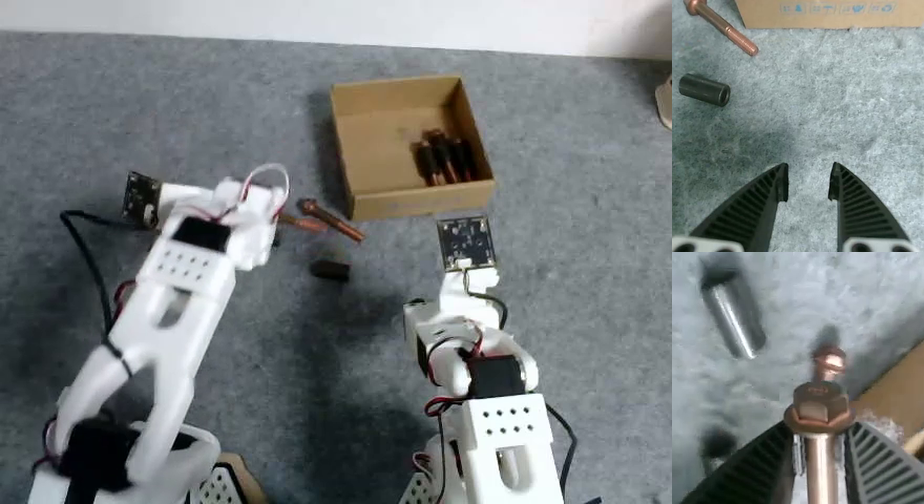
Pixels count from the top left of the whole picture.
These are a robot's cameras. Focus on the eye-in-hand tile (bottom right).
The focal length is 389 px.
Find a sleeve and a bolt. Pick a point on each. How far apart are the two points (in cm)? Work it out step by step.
Sleeve: at (733, 314), depth ≈ 16.3 cm
Bolt: at (819, 415), depth ≈ 10.7 cm
Difference in the image plane ≈ 5.2 cm
Depth difference = 16.3 − 10.7 = 5.6 cm
Total distance = √(difference in the image plane² + depth difference²) = √(5.2² + 5.6²) = 7.6 cm
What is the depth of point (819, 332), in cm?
21.2
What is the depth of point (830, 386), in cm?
11.4
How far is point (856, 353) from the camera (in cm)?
23.5
